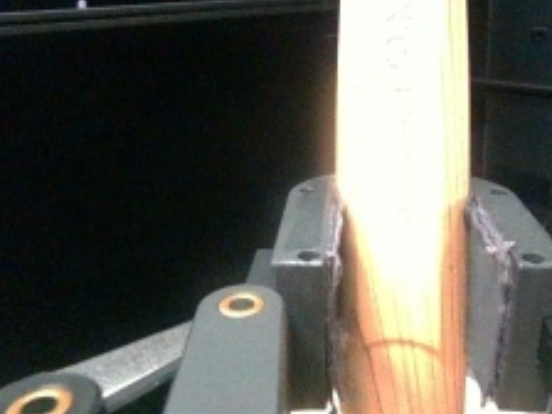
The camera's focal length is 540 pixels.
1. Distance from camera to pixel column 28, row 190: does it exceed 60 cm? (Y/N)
Y.
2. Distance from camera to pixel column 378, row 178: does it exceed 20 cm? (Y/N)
N.
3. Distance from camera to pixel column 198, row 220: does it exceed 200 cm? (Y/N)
N.
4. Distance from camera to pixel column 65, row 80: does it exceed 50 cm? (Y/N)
Y.
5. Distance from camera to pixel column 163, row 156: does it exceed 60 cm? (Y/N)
Y.
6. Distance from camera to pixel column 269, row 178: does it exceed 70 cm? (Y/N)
Y.
